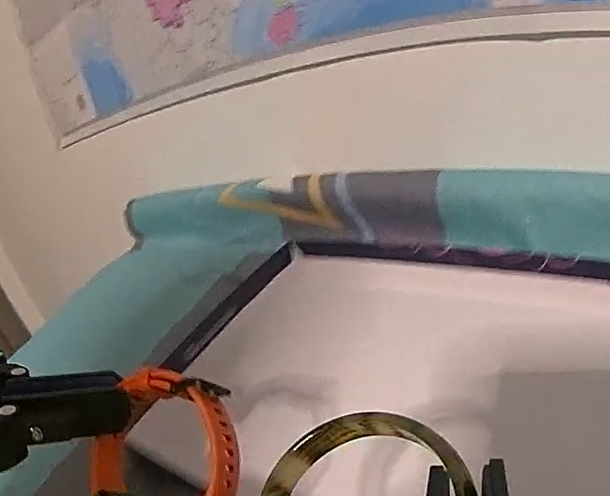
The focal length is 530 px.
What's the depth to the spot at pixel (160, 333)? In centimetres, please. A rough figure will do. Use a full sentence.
Seen from the camera, the spot at pixel (160, 333) lies at a depth of 41 centimetres.
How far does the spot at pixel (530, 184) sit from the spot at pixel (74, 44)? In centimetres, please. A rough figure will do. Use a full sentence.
The distance separating the spot at pixel (74, 44) and the spot at pixel (530, 184) is roughly 59 centimetres.
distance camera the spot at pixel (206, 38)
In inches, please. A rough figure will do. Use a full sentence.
The camera sees the spot at pixel (206, 38) at a depth of 18 inches.
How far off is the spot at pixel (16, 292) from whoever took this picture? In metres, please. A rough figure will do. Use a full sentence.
From the viewpoint of this photo, the spot at pixel (16, 292) is 1.38 metres away.
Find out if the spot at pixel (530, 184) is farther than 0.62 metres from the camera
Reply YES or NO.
NO
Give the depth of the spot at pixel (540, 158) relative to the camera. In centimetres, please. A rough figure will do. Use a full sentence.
In this image, the depth of the spot at pixel (540, 158) is roughly 33 centimetres.
